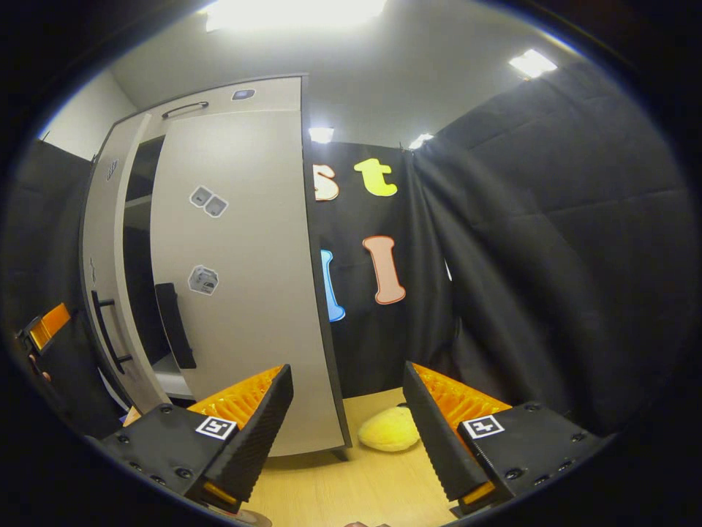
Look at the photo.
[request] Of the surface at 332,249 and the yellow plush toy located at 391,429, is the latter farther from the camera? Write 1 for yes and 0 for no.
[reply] 0
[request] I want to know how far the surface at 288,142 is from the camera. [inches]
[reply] about 13.3 inches
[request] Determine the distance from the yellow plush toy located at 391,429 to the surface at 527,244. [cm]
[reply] about 76.2 centimeters
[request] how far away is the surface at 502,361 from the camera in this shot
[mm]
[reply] about 652 millimeters
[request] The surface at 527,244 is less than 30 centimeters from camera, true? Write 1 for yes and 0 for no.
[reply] 0
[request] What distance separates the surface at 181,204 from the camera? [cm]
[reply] about 28.8 centimeters
